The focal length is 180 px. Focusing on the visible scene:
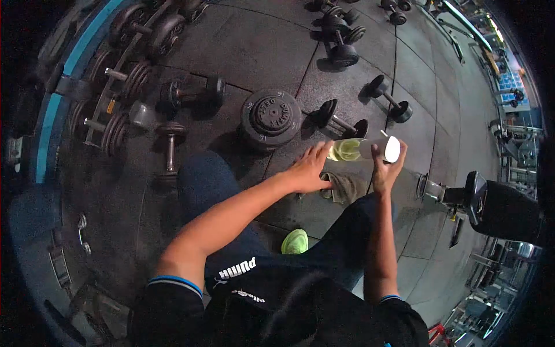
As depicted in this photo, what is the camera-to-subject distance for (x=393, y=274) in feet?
1.031

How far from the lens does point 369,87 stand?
746 mm

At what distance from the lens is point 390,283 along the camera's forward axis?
304mm

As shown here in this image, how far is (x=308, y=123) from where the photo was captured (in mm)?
751

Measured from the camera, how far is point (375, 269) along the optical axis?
13.45 inches

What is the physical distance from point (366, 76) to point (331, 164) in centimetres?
54.5

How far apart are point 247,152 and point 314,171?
0.342 m

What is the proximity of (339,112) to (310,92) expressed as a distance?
161 mm

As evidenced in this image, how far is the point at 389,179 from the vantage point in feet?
1.197

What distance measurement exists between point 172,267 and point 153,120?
25.09 inches

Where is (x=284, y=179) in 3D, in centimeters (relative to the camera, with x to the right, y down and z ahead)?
(1.4, 0.4, 37.3)

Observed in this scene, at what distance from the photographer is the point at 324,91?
2.418 feet

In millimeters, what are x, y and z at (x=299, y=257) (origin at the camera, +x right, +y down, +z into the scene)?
(61, 229, 471)

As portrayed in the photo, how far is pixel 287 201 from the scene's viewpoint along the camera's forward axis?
77.7cm

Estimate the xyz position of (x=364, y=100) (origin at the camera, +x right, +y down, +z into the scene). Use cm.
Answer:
(44.6, -39.3, 77.8)

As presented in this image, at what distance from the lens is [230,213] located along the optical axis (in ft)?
1.093

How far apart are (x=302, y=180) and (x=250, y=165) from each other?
1.134 feet
